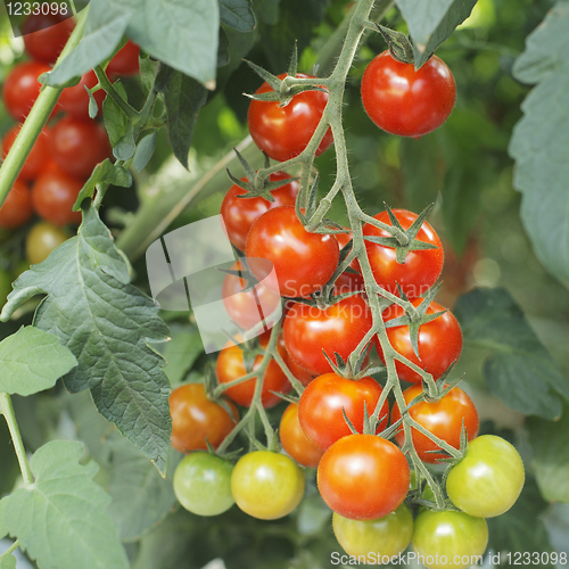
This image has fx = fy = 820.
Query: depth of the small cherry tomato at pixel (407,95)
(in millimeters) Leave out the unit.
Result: 264
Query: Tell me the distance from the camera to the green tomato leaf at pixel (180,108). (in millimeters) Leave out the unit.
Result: 278
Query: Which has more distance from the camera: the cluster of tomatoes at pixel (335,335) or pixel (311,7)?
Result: pixel (311,7)
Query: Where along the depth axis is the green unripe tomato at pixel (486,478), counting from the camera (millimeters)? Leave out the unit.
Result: 250
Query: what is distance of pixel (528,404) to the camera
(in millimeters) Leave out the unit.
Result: 359
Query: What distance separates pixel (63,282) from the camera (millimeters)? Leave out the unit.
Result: 270
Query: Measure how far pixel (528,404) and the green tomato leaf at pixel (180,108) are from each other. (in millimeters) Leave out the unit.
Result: 198
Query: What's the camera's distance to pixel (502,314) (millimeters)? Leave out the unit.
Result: 406
